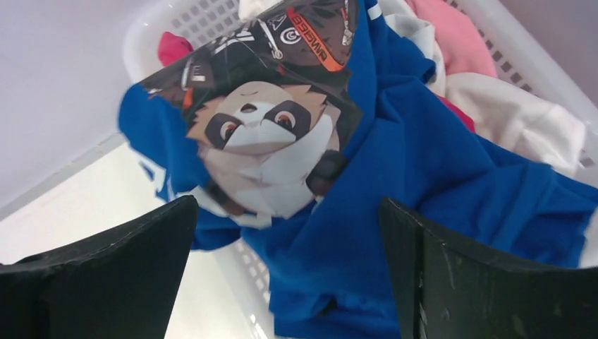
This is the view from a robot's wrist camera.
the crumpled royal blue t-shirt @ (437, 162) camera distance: 18.1 centimetres
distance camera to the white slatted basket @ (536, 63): 20.8 centimetres
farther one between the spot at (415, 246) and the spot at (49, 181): the spot at (49, 181)
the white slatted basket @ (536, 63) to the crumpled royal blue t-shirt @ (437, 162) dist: 11.1 centimetres
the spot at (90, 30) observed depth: 25.4 centimetres
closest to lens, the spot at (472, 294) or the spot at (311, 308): the spot at (472, 294)
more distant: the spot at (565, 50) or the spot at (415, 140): the spot at (565, 50)
